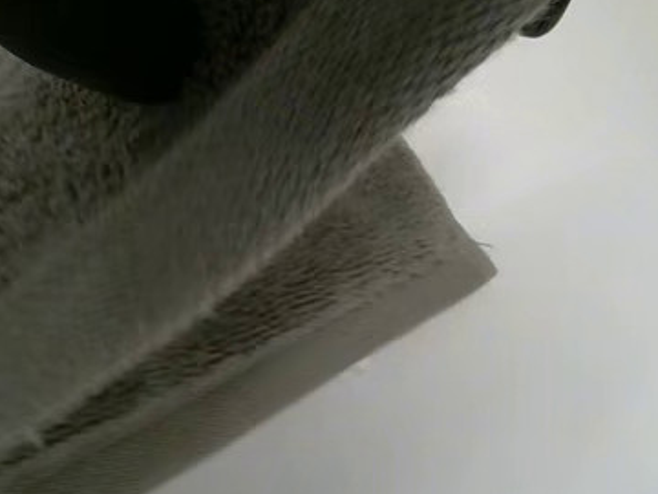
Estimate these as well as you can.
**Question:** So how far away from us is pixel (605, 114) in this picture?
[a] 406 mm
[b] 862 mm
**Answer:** a

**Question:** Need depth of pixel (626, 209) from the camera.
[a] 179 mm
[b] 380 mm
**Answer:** b

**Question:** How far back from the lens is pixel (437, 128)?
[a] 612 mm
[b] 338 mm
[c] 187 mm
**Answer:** b

